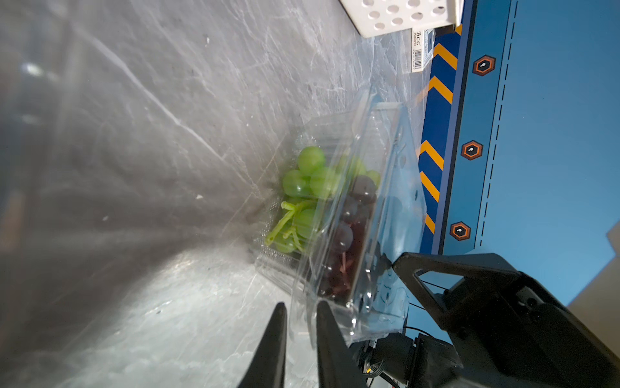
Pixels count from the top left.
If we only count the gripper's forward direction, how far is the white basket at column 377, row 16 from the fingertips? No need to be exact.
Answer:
17 cm
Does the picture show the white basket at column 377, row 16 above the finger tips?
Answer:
yes
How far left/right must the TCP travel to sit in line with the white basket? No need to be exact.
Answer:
6 cm right
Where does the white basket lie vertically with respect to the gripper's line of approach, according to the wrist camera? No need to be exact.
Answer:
13 cm up
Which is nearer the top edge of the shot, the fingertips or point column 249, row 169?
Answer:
point column 249, row 169
